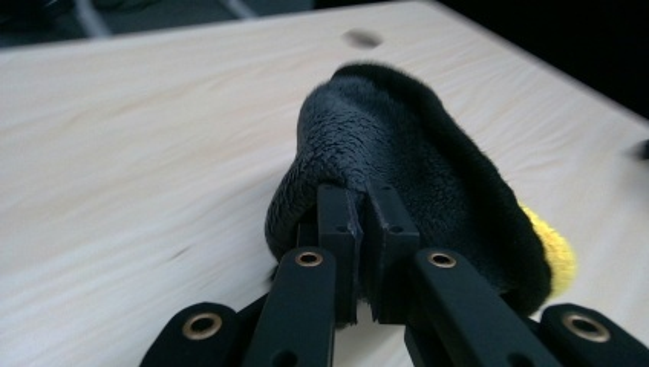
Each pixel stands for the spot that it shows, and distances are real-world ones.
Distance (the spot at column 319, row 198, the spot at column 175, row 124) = 21.8 cm
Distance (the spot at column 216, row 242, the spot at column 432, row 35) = 45.4 cm
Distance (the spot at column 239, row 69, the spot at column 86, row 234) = 21.4 cm
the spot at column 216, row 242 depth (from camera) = 20.8 cm
